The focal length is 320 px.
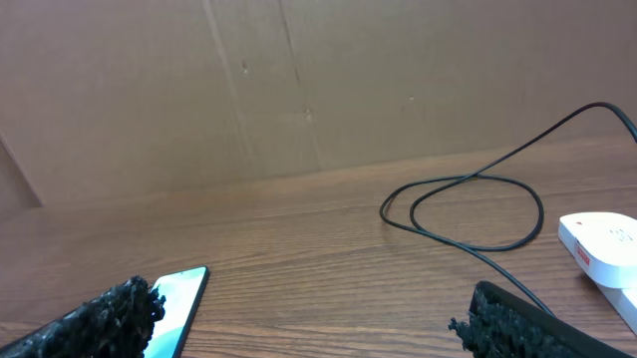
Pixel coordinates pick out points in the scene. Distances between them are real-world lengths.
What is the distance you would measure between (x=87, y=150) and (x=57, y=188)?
184 millimetres

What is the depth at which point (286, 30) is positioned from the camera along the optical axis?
0.560 meters

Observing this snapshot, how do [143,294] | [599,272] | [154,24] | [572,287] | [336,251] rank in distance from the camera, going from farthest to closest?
[154,24] > [336,251] > [572,287] > [599,272] > [143,294]

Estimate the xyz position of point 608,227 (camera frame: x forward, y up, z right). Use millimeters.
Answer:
(299, -45, 268)

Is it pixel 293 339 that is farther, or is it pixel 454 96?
pixel 454 96

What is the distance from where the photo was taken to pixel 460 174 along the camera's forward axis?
1.664ft

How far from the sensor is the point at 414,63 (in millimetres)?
537

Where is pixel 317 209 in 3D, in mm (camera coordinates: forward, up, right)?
(515, -49, -2)

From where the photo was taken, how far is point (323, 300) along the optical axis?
34.1cm

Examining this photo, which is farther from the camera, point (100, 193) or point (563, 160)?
point (100, 193)

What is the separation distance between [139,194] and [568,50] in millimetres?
905

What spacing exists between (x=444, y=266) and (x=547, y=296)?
3.58 inches

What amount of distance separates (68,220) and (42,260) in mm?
183

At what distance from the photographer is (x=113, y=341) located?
7.6 cm

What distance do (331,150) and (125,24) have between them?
47.2cm

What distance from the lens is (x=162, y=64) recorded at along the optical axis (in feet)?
2.092

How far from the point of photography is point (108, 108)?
0.708 metres

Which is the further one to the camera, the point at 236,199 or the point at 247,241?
the point at 236,199

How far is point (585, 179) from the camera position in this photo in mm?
416

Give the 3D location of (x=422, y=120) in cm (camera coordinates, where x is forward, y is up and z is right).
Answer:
(57.1, 10.4, 18.3)

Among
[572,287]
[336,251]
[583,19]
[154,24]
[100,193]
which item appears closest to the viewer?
[572,287]

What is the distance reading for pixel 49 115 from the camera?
2.461 feet

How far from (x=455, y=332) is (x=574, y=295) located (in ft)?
0.356
